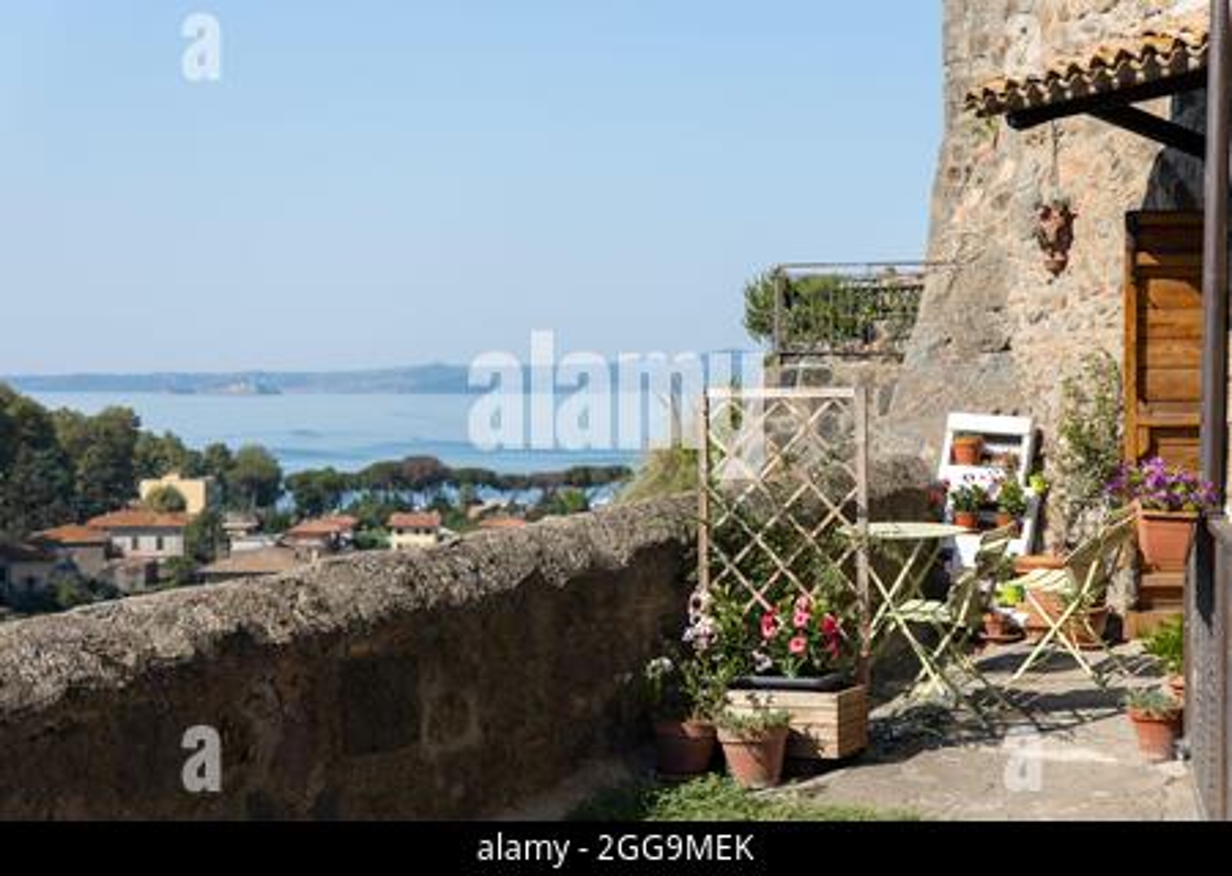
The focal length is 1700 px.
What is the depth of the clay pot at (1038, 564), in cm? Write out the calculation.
Edge pixels: (1014, 567), (1063, 559)
Real size ≈ 28.3 cm
Apparent size = √((1063 − 1014)² + (567 − 559)²) = 50 px
Distance from the camera = focal length × real size ÷ apparent size = 1700 × 28.3 ÷ 50 = 962.2 cm
